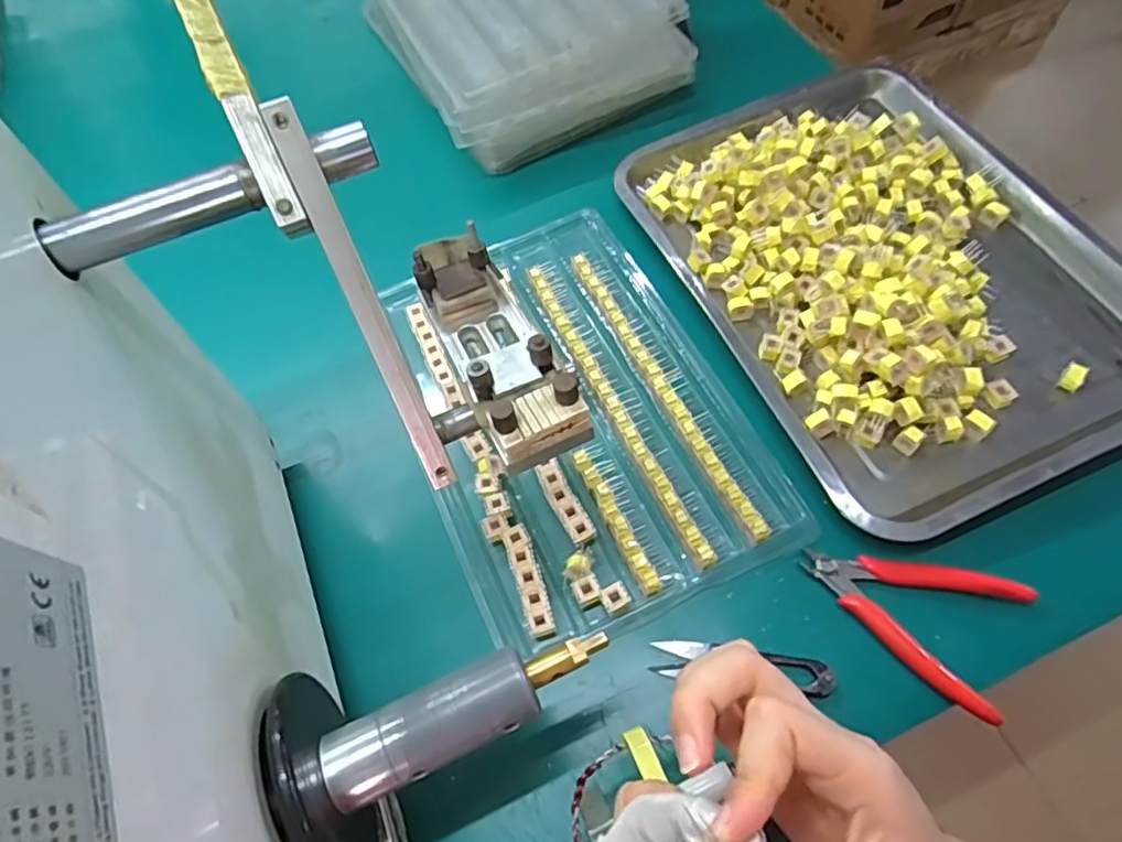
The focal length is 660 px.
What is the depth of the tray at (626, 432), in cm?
47.4
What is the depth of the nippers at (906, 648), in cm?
38.8
